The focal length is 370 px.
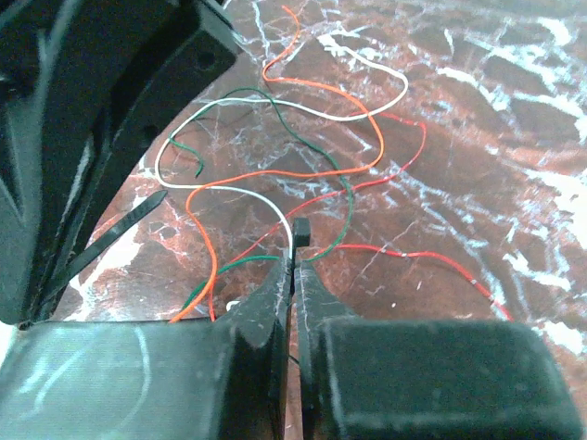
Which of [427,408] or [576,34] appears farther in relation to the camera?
[576,34]

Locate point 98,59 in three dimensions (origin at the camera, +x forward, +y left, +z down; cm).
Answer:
(9.9, 5.3, -4.4)

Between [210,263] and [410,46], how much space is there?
0.353 m

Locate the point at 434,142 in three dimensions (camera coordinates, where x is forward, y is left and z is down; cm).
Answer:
(32.3, -12.6, -7.0)

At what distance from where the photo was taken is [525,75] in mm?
388

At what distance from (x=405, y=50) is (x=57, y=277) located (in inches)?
16.73

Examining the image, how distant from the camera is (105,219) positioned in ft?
0.895

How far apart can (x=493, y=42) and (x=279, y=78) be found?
0.267m

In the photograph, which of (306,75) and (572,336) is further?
(306,75)

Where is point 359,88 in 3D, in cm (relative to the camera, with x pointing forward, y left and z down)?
(37.4, -6.8, -13.6)

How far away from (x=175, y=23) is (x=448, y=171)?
25.2cm

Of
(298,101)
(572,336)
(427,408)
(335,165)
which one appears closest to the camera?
(427,408)

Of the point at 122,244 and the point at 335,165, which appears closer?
the point at 122,244

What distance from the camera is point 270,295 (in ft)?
0.329

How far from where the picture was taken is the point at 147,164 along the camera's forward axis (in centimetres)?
30.8

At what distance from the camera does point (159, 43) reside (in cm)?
11.3

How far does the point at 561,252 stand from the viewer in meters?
0.252

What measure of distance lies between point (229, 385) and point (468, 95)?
1.332ft

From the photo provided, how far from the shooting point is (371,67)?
39.9cm

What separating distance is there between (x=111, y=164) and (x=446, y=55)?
1.356 ft

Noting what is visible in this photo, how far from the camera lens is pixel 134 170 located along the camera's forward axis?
0.996 feet

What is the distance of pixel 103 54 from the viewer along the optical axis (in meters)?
0.099

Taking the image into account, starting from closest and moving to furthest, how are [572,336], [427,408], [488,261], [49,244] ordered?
[427,408] < [49,244] < [572,336] < [488,261]
